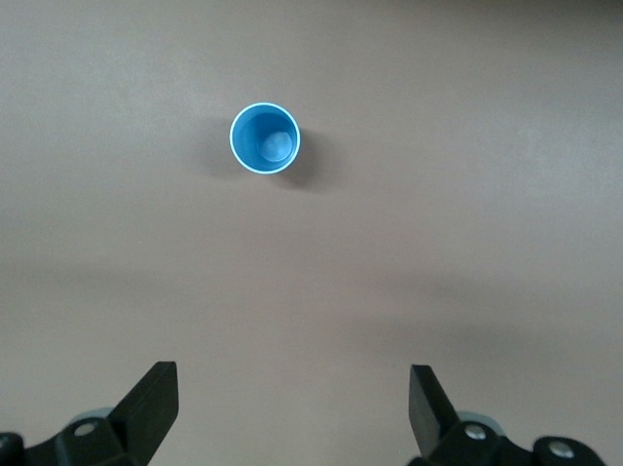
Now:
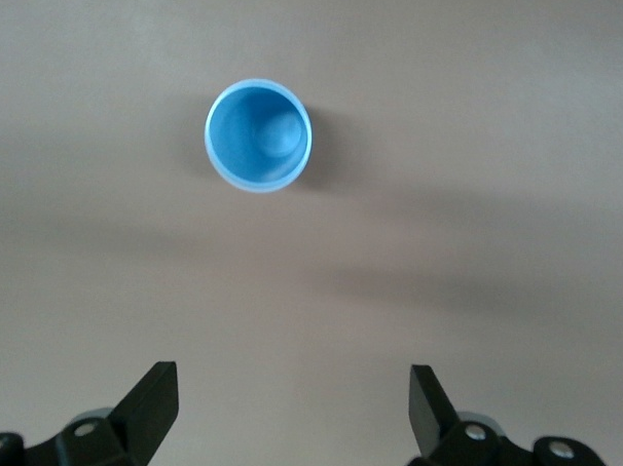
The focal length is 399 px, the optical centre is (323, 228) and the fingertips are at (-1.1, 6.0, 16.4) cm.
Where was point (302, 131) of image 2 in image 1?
[293, 143]
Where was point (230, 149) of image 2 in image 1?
[244, 150]
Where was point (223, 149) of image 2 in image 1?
[240, 148]
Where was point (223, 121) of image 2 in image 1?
[241, 130]
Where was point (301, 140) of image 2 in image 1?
[292, 149]
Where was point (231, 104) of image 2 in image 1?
[247, 119]
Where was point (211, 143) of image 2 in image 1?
[233, 143]
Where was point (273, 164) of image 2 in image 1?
[271, 166]
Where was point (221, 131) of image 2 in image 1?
[239, 137]
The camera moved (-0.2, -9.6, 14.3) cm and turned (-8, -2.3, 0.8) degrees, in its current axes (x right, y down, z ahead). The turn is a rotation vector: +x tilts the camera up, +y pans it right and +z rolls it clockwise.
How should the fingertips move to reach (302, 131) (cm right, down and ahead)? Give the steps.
In image 1: (293, 143)
Lens distortion: small
Corrected for the turn = (293, 143) rotated by (8, 2.3, -0.8) degrees = (307, 83)
Shift in y = 83 - 131 = -48 px
Pixels from centre = 83 - 228 = -145 px
Depth = (focal length * move down - pixels from centre * move ahead) / shift = (399 * (-9.6) - (-145) * 14.3) / (-48) = (-3830.4 - (-2073.5)) / (-48) = -1756.9 / (-48) = 36.6 cm
Right of the camera = (x - centre x) * depth / focal length = (302 - 323) * 36.6 / 399 = -1.9 cm
Down from the camera = (y - centre y) * depth / focal length = (131 - 228) * 36.6 / 399 = -8.9 cm
Offset = (right, down, depth) - fingertips = (-1.9, -8.9, 36.6) - (-1.1, 6.0, 16.4) = (-0.8, -14.9, 20.2) cm
Between the fingers? no
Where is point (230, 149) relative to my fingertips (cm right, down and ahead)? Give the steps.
In image 1: (244, 150)
Lens distortion: small
Corrected for the turn = (244, 150) rotated by (8, 2.3, -0.8) degrees = (256, 92)
Shift in y = 92 - 149 = -57 px
Pixels from centre = 92 - 228 = -136 px
Depth = (focal length * move down - pixels from centre * move ahead) / shift = (399 * (-9.6) - (-136) * 14.3) / (-57) = (-3830.4 - (-1944.8)) / (-57) = -1885.6 / (-57) = 33.1 cm
Right of the camera = (x - centre x) * depth / focal length = (230 - 323) * 33.1 / 399 = -7.7 cm
Down from the camera = (y - centre y) * depth / focal length = (149 - 228) * 33.1 / 399 = -6.6 cm
Offset = (right, down, depth) - fingertips = (-7.7, -6.6, 33.1) - (-1.1, 6.0, 16.4) = (-6.6, -12.6, 16.7) cm
Between the fingers? no
